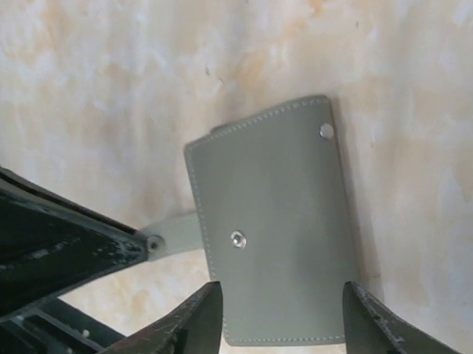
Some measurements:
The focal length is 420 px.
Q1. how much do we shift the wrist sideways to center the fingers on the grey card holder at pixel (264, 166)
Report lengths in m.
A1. 0.010 m left

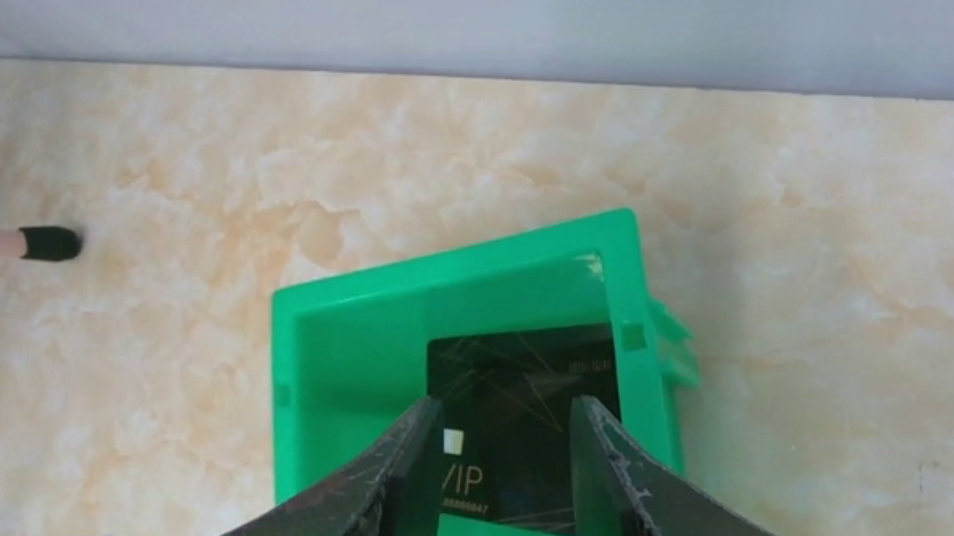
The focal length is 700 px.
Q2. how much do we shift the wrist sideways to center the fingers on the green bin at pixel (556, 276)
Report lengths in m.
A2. 0.013 m right

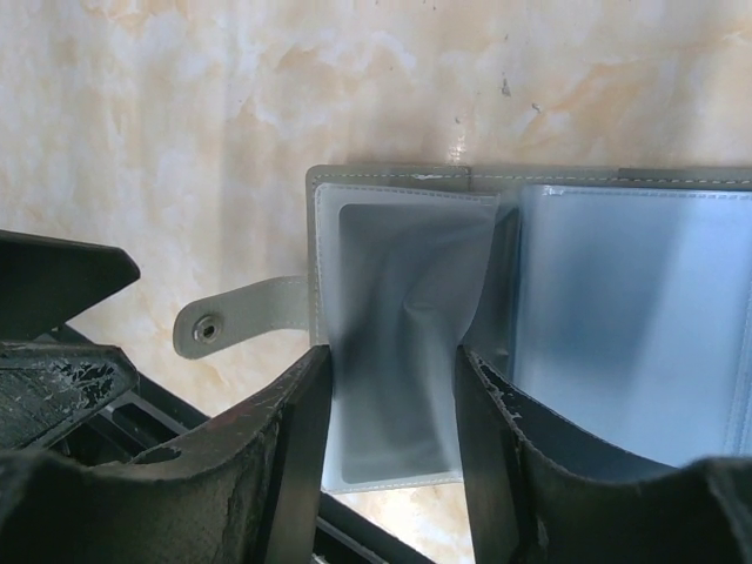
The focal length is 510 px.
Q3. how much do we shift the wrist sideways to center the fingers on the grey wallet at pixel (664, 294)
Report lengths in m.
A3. 0.069 m right

